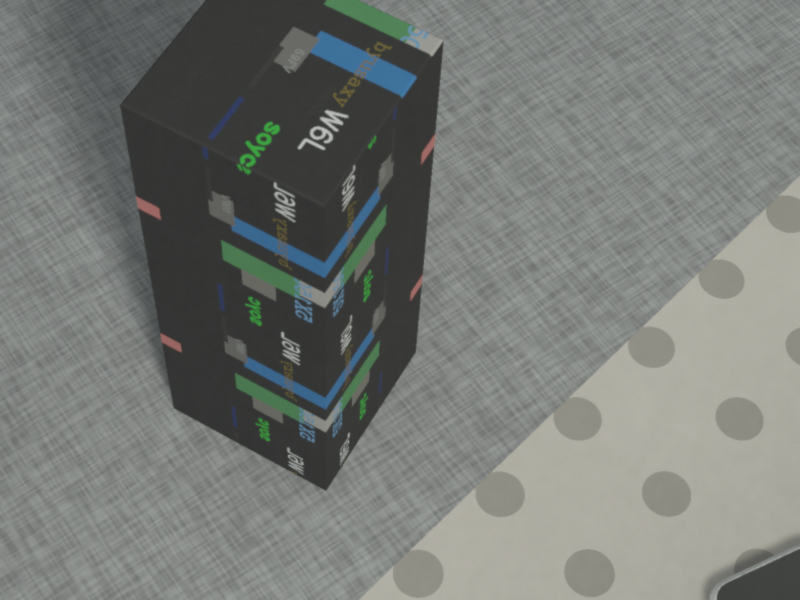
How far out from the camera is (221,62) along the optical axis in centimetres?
52.0

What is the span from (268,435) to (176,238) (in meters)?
0.120

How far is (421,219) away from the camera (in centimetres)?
60.7

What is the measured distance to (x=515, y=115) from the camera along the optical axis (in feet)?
2.509

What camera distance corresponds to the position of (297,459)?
660mm

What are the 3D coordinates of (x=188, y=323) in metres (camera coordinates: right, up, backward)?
(-0.075, -0.008, -0.612)

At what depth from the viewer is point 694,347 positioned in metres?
0.708

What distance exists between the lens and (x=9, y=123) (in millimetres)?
753

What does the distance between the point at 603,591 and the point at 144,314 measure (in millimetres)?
217

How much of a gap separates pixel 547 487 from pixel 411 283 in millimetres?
102

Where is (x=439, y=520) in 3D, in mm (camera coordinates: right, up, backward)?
(15, -85, -666)

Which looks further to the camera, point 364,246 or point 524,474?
point 524,474

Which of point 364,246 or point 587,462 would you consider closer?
point 364,246

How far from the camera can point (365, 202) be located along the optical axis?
0.533 m

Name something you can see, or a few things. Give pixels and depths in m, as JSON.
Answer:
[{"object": "box", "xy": [287, 217], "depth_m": 0.512}]

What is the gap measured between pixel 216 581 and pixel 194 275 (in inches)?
5.34

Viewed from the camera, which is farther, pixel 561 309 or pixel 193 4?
pixel 193 4

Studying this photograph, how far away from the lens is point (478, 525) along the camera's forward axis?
66.5 cm
